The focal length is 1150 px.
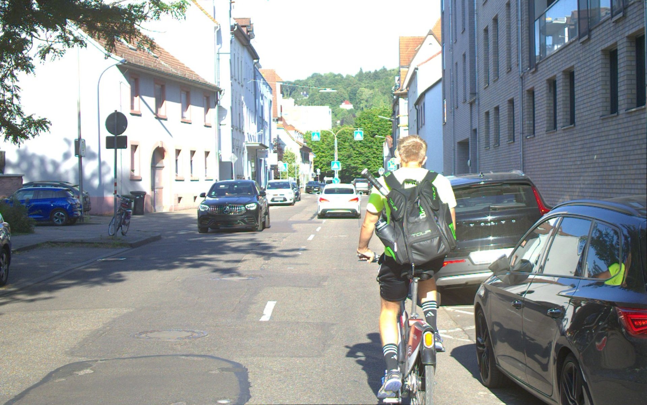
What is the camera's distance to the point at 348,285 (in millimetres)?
17722

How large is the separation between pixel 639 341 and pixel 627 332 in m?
0.23

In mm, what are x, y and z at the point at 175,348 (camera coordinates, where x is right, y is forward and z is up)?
(-1365, 10817, -1398)

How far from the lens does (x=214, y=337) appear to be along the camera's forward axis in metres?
11.6

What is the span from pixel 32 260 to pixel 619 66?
12073mm

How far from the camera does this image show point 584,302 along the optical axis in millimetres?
6282

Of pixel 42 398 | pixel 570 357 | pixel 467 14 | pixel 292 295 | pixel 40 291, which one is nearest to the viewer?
pixel 570 357

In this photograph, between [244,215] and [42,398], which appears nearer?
[42,398]

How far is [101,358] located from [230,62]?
5896 cm

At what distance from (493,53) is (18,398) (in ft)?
111

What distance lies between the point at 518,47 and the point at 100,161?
2267 cm

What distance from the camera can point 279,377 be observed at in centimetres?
939

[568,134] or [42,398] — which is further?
[568,134]

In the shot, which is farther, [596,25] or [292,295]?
[596,25]

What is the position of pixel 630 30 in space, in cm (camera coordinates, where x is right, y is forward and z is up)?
(540, 2014, 290)

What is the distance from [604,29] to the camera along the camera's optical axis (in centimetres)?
2220

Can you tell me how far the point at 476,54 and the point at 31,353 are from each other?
129 feet

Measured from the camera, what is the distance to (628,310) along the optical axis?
5.62 m

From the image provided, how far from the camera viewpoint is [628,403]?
560 centimetres

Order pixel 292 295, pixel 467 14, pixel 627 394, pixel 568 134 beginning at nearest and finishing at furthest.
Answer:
1. pixel 627 394
2. pixel 292 295
3. pixel 568 134
4. pixel 467 14

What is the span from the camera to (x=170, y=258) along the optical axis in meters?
23.6

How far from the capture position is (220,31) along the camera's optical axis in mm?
65988

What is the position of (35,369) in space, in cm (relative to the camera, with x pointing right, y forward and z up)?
(-240, 968, -142)
